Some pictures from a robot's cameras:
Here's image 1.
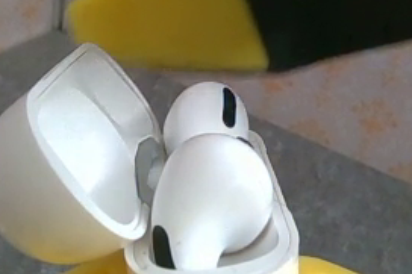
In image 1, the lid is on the left.
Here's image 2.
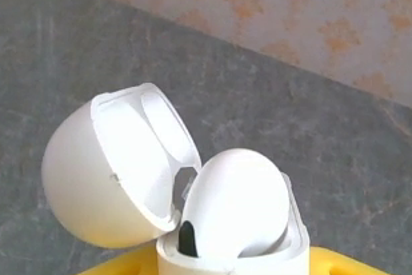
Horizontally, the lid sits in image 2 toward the left.
